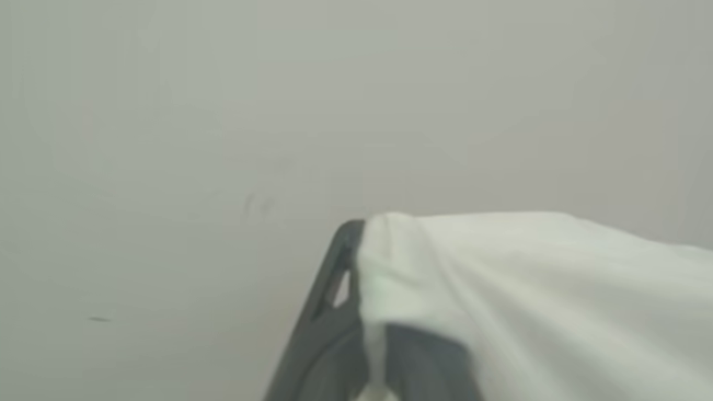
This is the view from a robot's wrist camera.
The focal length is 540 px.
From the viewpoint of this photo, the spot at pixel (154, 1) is 0.382 meters away.
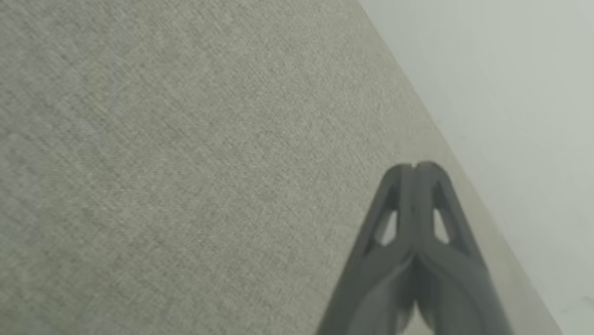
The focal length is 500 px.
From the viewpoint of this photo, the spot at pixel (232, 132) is 0.236 meters away.
